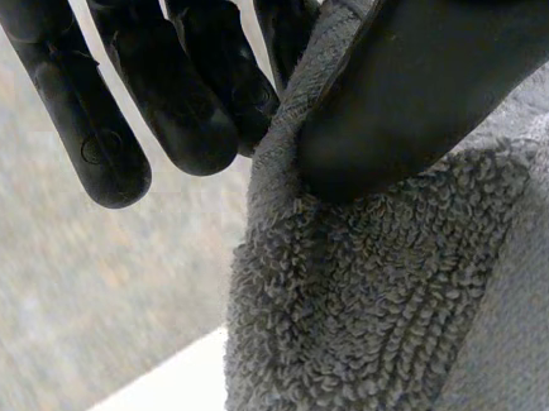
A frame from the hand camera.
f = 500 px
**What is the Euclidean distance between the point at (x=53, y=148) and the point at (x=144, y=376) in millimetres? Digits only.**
338

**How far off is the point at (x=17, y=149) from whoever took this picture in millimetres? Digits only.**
624

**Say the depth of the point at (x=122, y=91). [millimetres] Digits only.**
656

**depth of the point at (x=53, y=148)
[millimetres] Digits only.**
637

